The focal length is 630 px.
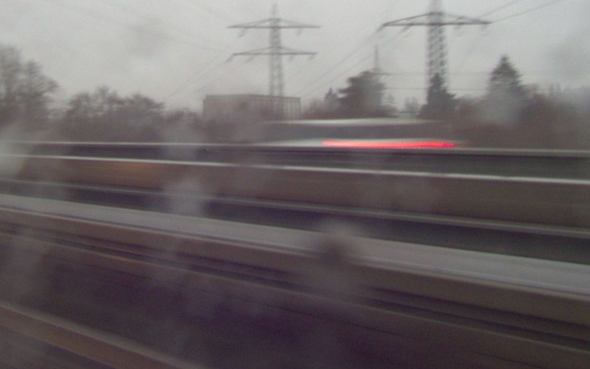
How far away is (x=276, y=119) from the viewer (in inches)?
201

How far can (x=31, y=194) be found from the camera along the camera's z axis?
7320 mm

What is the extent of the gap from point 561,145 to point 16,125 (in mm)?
38423

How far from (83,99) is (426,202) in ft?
202

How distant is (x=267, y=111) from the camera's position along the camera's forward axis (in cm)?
522

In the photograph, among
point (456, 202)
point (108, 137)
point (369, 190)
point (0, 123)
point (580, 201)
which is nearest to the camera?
point (580, 201)

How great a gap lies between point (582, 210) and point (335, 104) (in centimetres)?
252

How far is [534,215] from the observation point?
2830 mm

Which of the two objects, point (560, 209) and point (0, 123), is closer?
point (560, 209)

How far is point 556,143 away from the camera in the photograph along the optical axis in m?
4.02

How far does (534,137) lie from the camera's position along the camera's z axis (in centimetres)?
400

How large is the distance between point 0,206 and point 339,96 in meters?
7.86

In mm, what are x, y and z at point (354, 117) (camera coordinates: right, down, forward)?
(443, -509, 4888)

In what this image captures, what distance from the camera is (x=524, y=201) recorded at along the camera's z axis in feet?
9.28

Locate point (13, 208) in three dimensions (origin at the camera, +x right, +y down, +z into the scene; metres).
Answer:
(-4.69, 0.40, 10.15)

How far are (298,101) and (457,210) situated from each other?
2063mm

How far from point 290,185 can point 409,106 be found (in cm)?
119

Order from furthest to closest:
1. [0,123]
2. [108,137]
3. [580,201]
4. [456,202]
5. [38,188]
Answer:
[0,123] → [108,137] → [38,188] → [456,202] → [580,201]

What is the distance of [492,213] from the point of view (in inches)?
115

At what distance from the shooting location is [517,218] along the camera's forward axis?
2852mm

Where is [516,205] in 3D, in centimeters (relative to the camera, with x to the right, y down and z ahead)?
(95, 8, 288)

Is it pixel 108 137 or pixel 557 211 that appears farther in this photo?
pixel 108 137

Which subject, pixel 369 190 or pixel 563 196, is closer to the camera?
pixel 563 196
